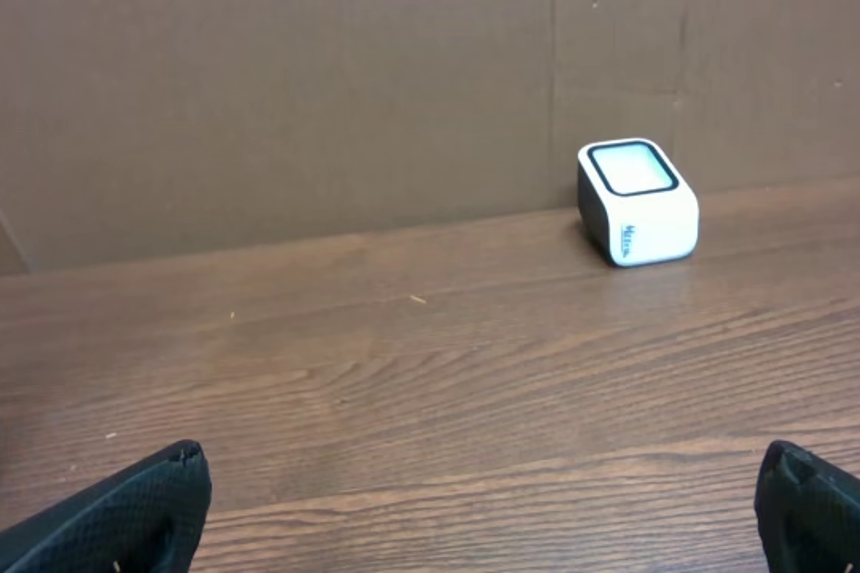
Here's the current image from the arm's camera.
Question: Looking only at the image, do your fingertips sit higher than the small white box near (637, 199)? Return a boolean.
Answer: False

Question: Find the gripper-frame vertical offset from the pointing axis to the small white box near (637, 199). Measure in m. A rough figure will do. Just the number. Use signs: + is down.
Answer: 0.06

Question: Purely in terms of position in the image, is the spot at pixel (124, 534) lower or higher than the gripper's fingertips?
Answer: Lower

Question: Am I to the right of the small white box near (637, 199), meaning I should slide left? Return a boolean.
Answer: False

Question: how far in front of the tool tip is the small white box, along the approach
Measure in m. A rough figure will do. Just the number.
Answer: 0.40

